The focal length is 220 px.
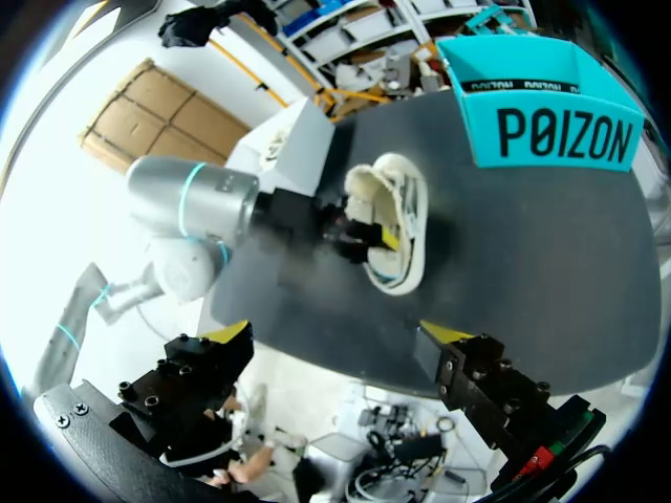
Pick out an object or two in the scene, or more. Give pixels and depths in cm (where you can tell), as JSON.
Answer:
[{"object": "teal shoebox", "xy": [550, 132]}, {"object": "shoe", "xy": [393, 225], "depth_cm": 32.2}]

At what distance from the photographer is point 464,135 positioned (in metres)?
0.36

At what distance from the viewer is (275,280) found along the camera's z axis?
51.5cm

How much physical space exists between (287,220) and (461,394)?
22.7 centimetres

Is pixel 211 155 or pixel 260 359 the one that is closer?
pixel 211 155

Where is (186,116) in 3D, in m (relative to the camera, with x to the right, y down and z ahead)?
(-1.057, -0.931, 1.096)

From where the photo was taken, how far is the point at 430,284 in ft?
1.01

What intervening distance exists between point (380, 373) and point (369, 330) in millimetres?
73

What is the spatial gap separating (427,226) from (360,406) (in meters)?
0.91

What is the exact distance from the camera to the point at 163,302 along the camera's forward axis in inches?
44.70

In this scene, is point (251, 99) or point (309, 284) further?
point (251, 99)

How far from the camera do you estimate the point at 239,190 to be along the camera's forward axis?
8.84 inches

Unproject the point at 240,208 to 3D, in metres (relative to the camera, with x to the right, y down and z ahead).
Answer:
(-0.103, -0.044, 0.224)

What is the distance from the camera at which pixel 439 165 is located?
14.66 inches

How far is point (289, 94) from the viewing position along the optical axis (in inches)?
74.20

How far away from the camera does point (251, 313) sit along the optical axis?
1.719ft

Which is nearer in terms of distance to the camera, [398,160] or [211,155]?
[398,160]

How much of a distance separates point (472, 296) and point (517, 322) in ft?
0.27
